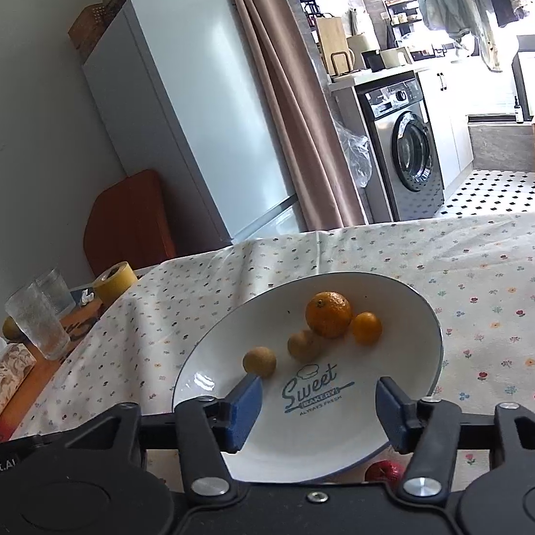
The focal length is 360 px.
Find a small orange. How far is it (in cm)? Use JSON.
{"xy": [329, 312], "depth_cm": 29.0}
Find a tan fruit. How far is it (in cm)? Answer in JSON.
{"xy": [259, 360], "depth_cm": 28.7}
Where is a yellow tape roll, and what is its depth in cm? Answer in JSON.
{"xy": [117, 279], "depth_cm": 54.4}
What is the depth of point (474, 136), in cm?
227.9
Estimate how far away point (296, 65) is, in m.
1.058
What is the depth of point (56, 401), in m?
0.353
